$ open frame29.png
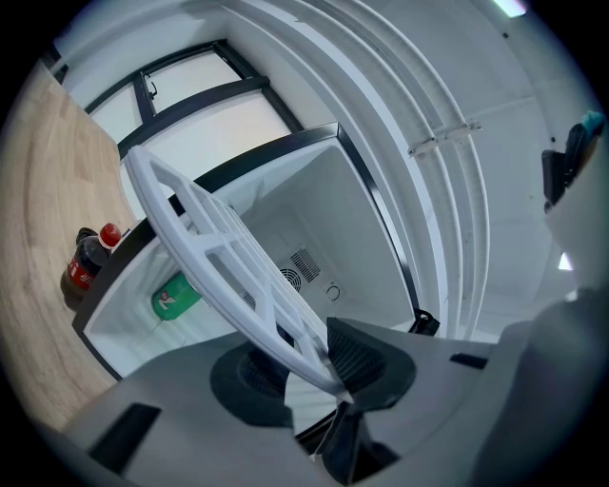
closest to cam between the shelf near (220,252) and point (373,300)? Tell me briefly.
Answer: The shelf near (220,252), I think.
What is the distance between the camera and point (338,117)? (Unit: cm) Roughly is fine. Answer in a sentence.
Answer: I'd estimate 66 centimeters.
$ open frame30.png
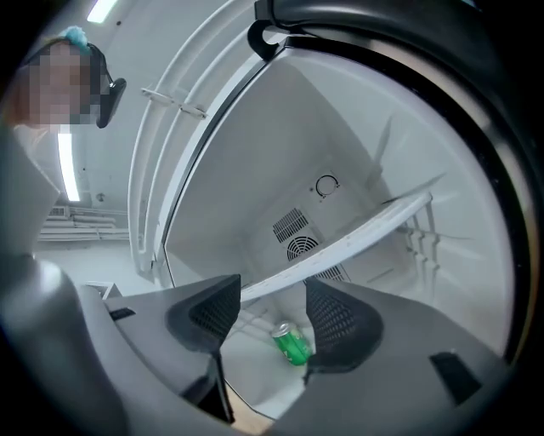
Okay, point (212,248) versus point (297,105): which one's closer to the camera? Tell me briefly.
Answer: Point (297,105).
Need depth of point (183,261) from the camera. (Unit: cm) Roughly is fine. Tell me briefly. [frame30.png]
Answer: Approximately 24 centimeters.
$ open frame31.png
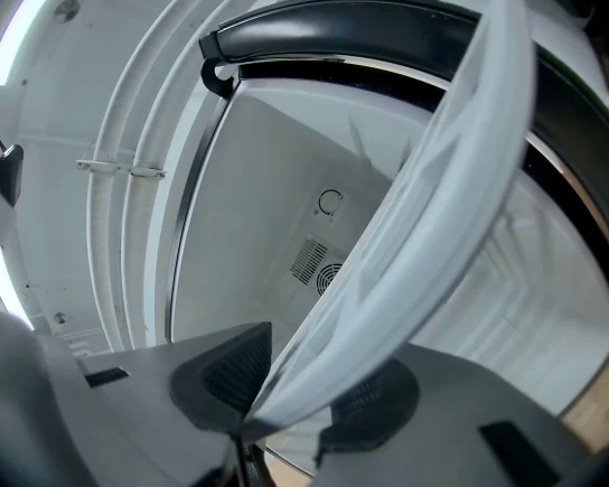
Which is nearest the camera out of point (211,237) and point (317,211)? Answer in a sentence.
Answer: Point (211,237) is closest.
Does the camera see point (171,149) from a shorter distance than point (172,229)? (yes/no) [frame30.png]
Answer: no
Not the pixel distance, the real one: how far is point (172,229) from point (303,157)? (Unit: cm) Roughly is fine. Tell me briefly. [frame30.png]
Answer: 26 centimeters
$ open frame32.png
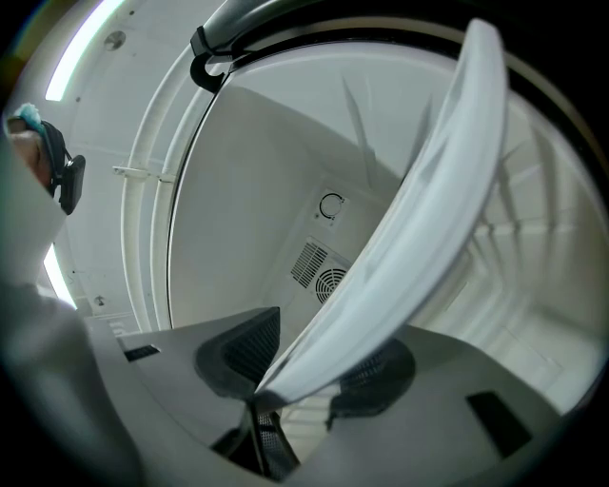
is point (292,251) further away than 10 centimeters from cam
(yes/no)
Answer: yes
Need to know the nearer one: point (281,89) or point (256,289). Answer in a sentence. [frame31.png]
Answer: That's point (281,89).
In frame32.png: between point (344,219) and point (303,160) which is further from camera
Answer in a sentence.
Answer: Point (344,219) lies farther out.
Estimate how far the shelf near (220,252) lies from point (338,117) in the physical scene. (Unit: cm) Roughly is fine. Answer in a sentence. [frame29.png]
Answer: My estimate is 99 centimeters.
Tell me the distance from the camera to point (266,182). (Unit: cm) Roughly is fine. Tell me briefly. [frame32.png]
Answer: 17 centimeters or so.
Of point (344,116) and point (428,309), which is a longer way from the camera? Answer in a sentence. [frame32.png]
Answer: Point (428,309) is the more distant one.
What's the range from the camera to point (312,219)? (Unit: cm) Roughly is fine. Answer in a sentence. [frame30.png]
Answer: I'd say 26 centimeters.
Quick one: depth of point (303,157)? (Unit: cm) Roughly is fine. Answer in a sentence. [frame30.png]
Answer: The camera is 20 centimeters from point (303,157).
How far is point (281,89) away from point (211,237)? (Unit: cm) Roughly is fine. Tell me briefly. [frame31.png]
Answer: Around 17 centimeters, point to point.
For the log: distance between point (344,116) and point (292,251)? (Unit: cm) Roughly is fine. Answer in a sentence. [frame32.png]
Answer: That's roughly 24 centimeters.
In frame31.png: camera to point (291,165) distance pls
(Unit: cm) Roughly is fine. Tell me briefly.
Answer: 22 centimeters, roughly.
